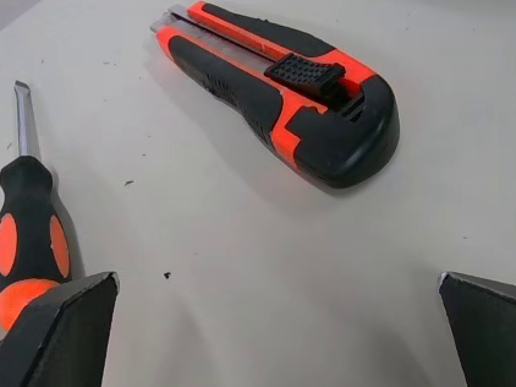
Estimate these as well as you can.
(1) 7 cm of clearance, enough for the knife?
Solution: yes
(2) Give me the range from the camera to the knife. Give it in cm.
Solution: 15.0
